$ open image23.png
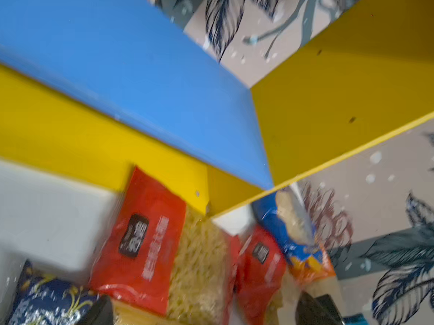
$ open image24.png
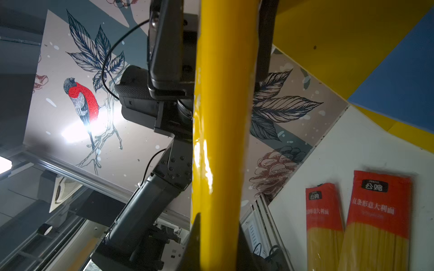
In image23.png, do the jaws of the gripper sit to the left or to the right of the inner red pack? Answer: right
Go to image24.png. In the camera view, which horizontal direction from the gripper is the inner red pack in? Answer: right
